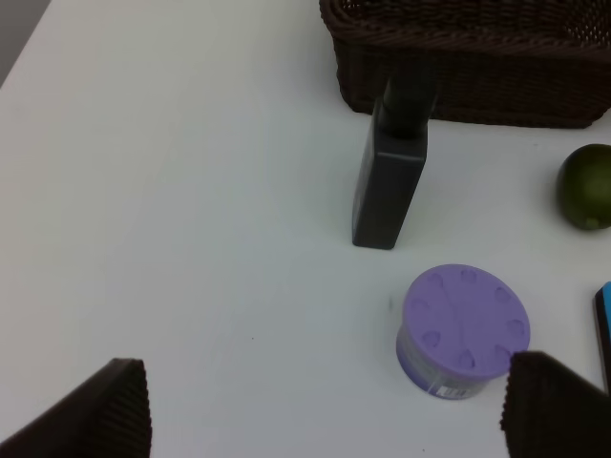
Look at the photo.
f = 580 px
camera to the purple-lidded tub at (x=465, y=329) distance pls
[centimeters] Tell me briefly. 34.7 cm or so.
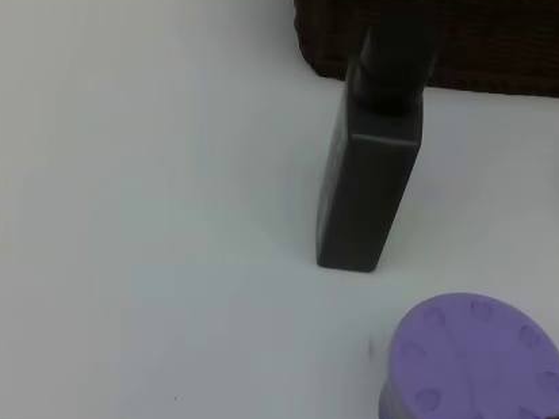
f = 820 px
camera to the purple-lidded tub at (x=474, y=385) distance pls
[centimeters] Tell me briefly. 34.6 cm or so.
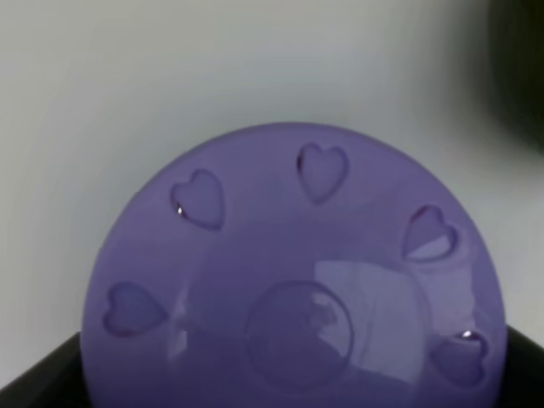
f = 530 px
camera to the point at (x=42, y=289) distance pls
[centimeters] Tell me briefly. 14.7 cm or so.
